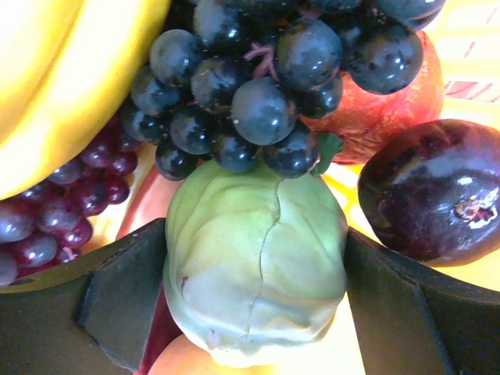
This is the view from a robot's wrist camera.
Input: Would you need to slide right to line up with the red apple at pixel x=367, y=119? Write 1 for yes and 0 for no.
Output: 1
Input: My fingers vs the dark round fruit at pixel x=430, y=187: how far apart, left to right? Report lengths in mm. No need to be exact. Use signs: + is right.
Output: 57
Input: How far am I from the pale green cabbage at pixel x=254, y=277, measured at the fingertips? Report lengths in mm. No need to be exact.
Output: 52
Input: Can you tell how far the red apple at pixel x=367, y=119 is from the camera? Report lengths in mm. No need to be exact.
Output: 110
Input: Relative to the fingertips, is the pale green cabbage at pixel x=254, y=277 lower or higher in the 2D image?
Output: lower
